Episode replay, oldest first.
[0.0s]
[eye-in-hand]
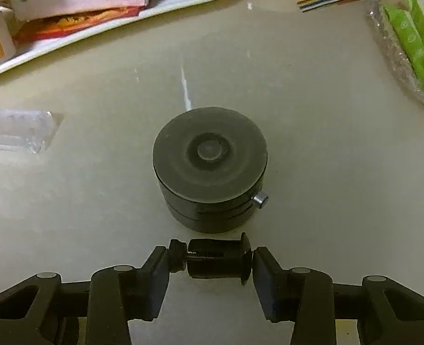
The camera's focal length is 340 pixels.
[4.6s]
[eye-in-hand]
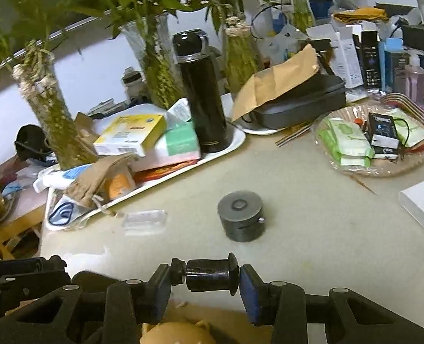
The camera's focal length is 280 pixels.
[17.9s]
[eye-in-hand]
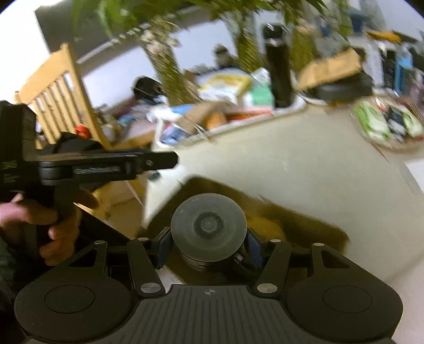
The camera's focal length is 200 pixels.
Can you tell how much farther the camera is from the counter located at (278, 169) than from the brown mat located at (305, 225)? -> 0.155 meters farther.
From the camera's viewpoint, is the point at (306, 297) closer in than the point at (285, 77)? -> Yes.
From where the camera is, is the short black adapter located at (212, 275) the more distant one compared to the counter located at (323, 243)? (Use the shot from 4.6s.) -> No.
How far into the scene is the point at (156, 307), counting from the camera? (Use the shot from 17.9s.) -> Roughly 0.047 meters.
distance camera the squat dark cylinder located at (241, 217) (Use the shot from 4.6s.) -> The depth is 0.339 meters.
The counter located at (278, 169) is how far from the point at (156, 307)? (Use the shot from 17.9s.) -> approx 0.358 meters
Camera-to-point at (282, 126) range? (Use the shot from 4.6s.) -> It's 0.545 meters away.
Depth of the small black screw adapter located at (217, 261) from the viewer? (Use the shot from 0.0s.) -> That's 0.136 meters.
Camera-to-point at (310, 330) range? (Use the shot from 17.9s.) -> Its depth is about 0.035 meters.
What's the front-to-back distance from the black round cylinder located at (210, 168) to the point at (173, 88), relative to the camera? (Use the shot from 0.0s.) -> Around 0.086 meters deeper.
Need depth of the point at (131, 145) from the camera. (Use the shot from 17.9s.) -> Maybe 0.853 meters.
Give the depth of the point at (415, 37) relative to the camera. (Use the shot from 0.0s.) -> The camera is 0.236 meters from the point at (415, 37).
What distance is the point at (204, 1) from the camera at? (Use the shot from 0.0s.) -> That's 0.291 meters.
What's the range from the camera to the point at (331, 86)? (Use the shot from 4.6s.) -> It's about 0.524 meters away.
